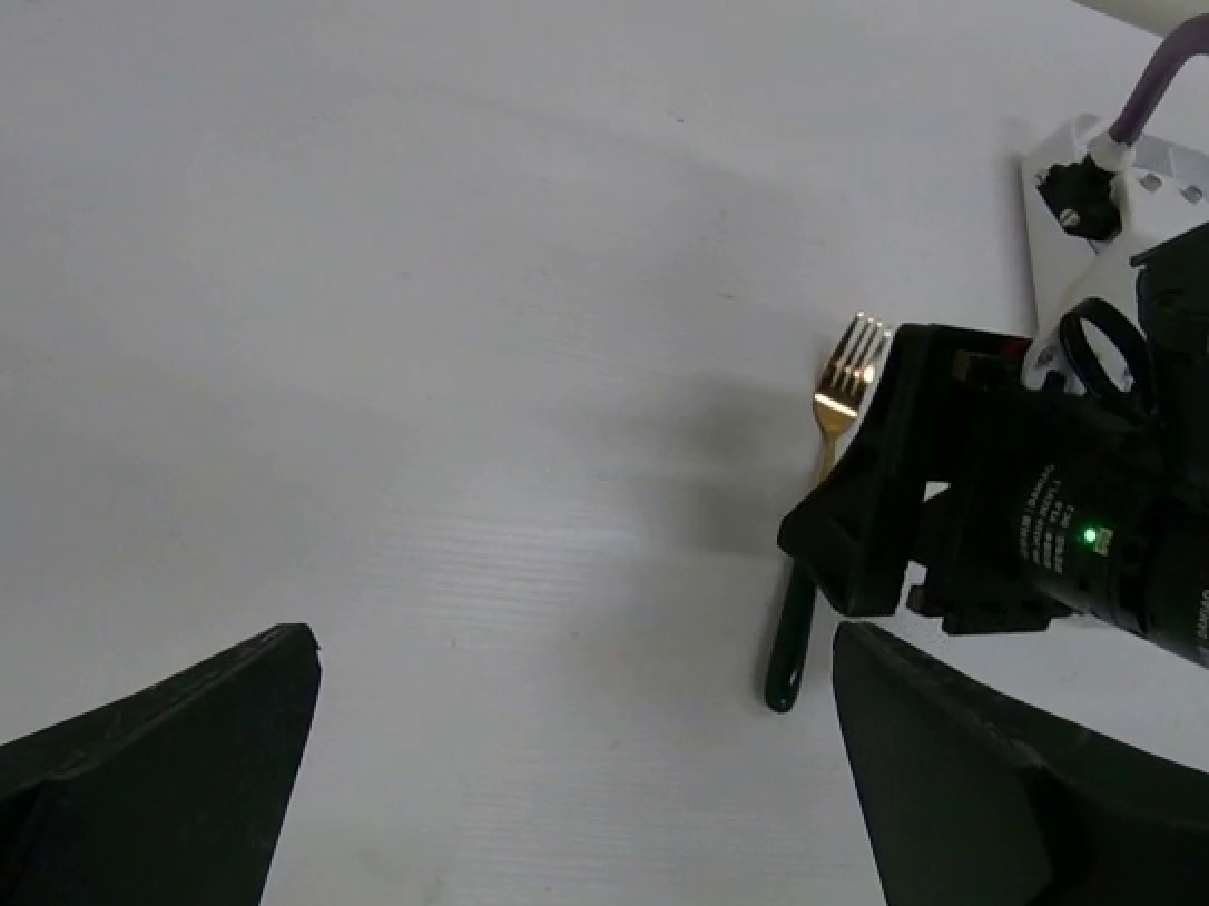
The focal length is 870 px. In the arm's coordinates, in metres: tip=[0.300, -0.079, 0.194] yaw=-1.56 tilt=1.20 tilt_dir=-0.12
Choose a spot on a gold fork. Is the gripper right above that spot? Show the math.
Gold fork: at (847, 379)
Where the gripper would land: (420, 726)
Error right in the image ~ 0.192 m
Error up in the image ~ 0.168 m
Image right, in the arm's axes = (cos(yaw), sin(yaw)) = (cos(-1.56), sin(-1.56)) = (0.011, -1.000)
Image up, in the arm's axes = (-sin(yaw), cos(yaw)) = (1.000, 0.011)
Move = error right * image right + error up * image up = 0.192 * (0.011, -1.000) + 0.168 * (1.000, 0.011) = (0.170, -0.190) m
Goal = tip + move = (0.300, -0.079) + (0.170, -0.190) = (0.470, -0.269) m
Length of the move = sqrt(0.170**2 + (-0.190)**2) = 0.255 m
Lined up (within 0.02 m)? 0.255 >= 0.02, so no
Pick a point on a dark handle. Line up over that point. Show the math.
Dark handle: at (798, 613)
Where the gripper would land: (420, 726)
Error right in the image ~ 0.156 m
Error up in the image ~ 0.051 m
Image right, in the arm's axes = (cos(yaw), sin(yaw)) = (cos(-1.56), sin(-1.56)) = (0.011, -1.000)
Image up, in the arm's axes = (-sin(yaw), cos(yaw)) = (1.000, 0.011)
Move = error right * image right + error up * image up = 0.156 * (0.011, -1.000) + 0.051 * (1.000, 0.011) = (0.053, -0.155) m
Goal = tip + move = (0.300, -0.079) + (0.053, -0.155) = (0.353, -0.234) m
Length of the move = sqrt(0.053**2 + (-0.155)**2) = 0.164 m
Lined up before moving (within 0.02 m)? 0.164 >= 0.02, so no
